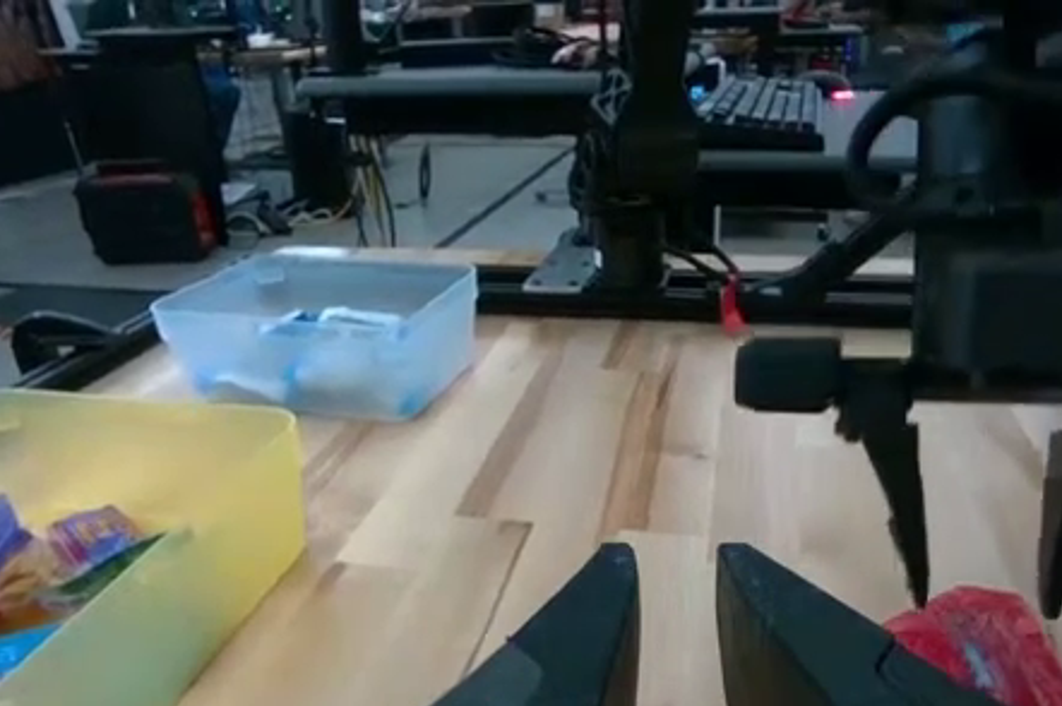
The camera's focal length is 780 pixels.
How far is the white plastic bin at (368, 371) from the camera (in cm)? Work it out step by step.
Physical size: about 20.0 cm
Edges: (156, 320), (472, 347)
Size in pixels = sqrt((472 - 156)^2 + (347 - 320)^2) = 317 px
Depth = focal length * physical size / size in pixels = 780 * 20.0 / 317 = 49.2 cm
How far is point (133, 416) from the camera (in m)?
0.38
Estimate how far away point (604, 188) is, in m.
0.59
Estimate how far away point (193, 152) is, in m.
3.78
